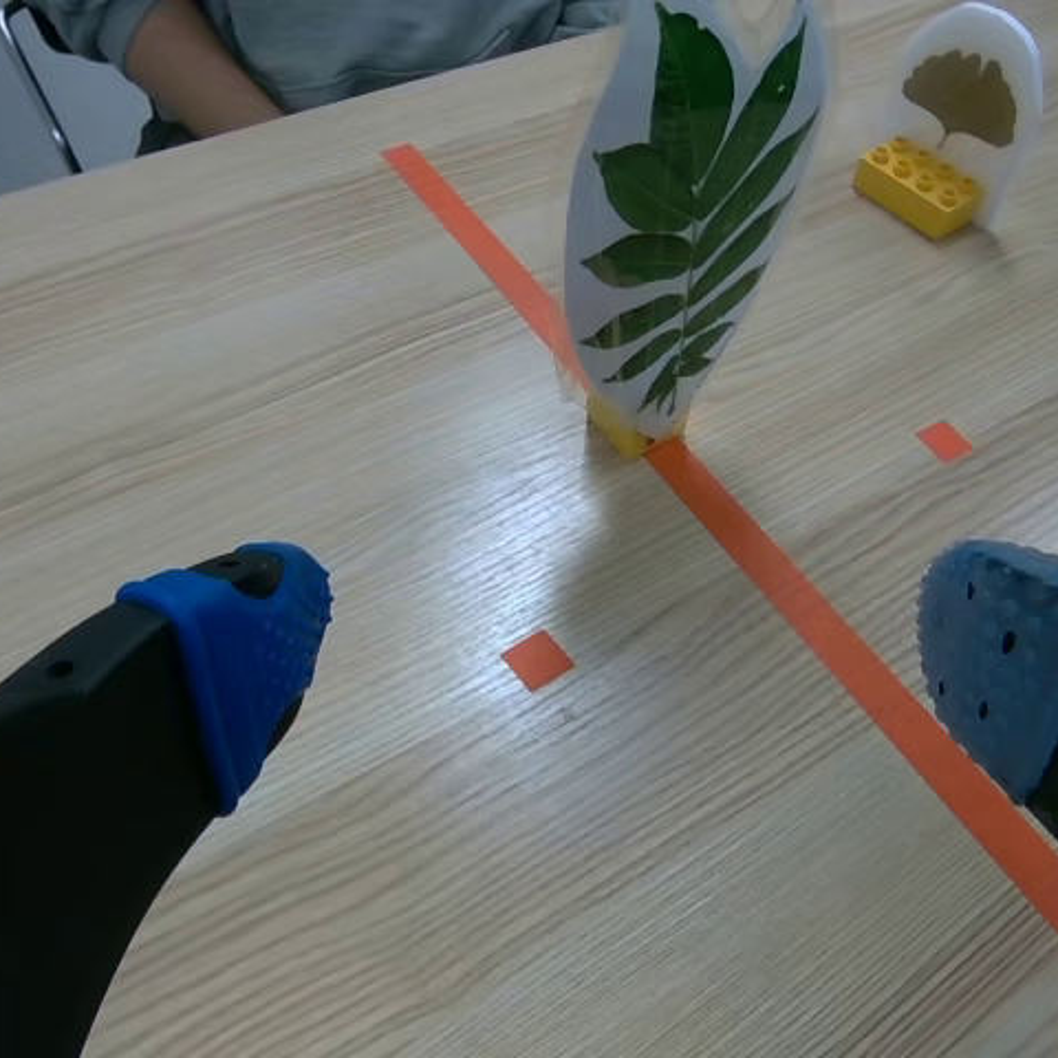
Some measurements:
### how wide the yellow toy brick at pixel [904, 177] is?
roughly 4.1 cm

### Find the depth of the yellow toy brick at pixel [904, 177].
About 48.1 cm.

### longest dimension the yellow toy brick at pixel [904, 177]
It measures roughly 6.8 cm.

